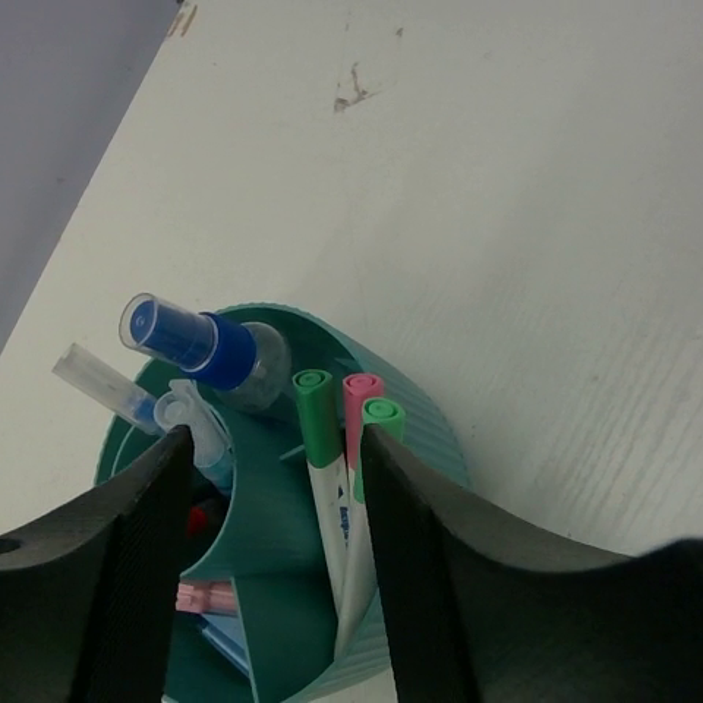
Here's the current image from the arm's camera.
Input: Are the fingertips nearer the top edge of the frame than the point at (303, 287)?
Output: no
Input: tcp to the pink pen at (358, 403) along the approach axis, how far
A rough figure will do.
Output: 2 cm
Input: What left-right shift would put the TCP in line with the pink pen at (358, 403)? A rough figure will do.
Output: 2 cm to the right
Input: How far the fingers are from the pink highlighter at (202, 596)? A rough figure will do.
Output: 10 cm
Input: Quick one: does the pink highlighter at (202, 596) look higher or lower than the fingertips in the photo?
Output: lower
